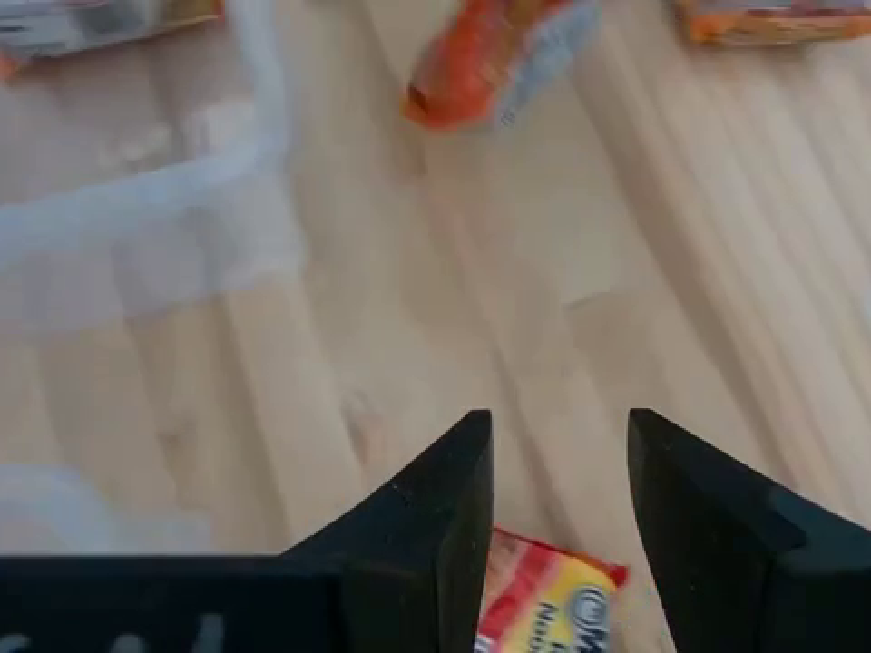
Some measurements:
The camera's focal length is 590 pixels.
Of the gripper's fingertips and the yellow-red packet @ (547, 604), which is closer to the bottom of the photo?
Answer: the yellow-red packet @ (547, 604)
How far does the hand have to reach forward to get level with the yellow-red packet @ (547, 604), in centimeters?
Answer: 12.7 cm
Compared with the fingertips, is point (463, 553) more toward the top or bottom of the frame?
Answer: bottom
